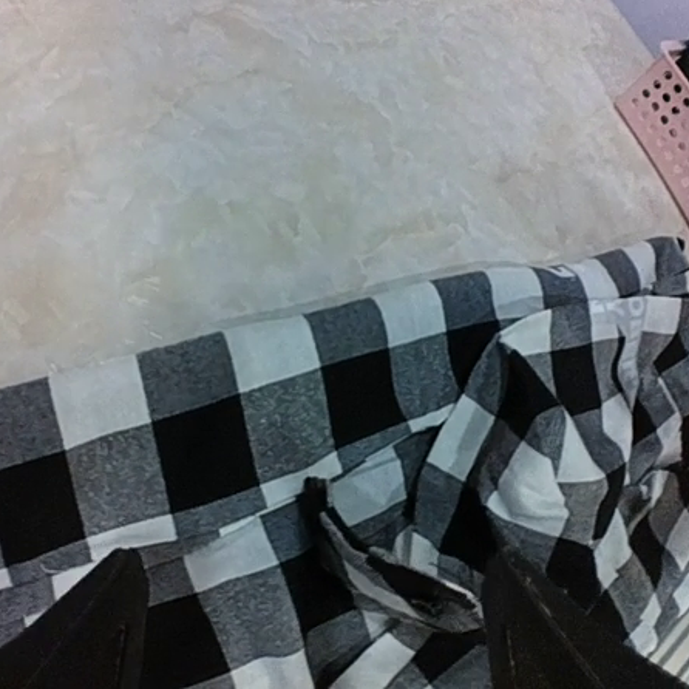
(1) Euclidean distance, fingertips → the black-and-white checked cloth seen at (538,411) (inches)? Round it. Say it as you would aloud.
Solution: Six inches
